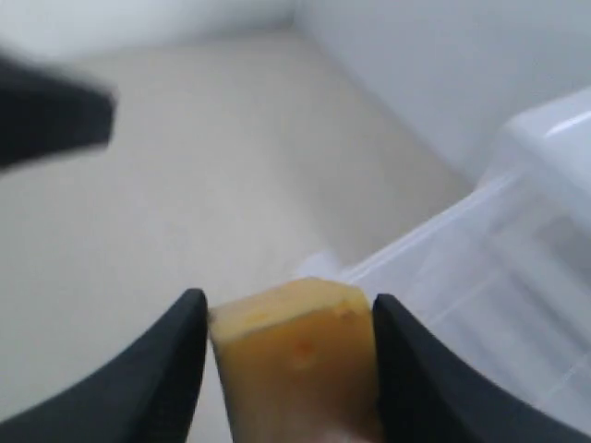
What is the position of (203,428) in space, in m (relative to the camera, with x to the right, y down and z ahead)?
(-0.012, 0.030, 0.061)

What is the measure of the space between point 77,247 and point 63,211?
0.053 m

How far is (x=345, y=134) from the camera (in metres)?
0.639

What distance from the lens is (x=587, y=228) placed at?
11.11 inches

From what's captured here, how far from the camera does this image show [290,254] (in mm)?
488

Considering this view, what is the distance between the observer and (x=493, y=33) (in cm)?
50.9

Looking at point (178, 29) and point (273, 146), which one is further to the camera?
point (178, 29)

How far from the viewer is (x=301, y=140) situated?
2.026 feet

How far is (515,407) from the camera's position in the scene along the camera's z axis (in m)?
0.072

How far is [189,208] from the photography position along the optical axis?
51.1 cm

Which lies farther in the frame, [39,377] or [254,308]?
[39,377]

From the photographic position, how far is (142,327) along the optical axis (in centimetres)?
40.9

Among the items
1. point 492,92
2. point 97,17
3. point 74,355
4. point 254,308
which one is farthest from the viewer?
point 97,17

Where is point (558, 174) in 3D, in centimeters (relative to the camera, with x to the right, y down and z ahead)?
(15.9, -1.7, 27.7)

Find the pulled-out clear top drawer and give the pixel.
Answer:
[480,276]

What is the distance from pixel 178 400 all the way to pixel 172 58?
0.694 meters

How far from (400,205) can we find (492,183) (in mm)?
238

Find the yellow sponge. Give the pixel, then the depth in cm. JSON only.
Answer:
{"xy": [295, 365], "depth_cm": 9.2}

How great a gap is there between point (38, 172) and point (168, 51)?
12.10 inches
